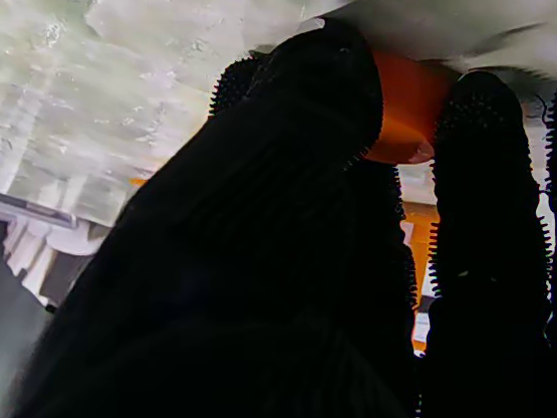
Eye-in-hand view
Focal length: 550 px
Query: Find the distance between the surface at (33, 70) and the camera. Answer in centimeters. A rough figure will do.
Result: 20 centimeters.
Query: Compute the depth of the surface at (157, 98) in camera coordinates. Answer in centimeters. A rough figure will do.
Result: 19 centimeters.
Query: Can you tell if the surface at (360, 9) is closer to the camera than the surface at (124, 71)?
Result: Yes.
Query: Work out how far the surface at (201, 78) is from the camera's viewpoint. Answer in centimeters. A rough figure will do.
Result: 16 centimeters.
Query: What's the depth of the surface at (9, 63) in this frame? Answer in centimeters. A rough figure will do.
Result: 20 centimeters.
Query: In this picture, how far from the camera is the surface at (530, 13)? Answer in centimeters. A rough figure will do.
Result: 8 centimeters.
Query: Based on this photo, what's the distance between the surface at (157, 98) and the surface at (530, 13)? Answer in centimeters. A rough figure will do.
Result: 13 centimeters.
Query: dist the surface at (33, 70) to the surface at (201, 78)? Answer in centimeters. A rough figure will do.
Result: 7 centimeters.
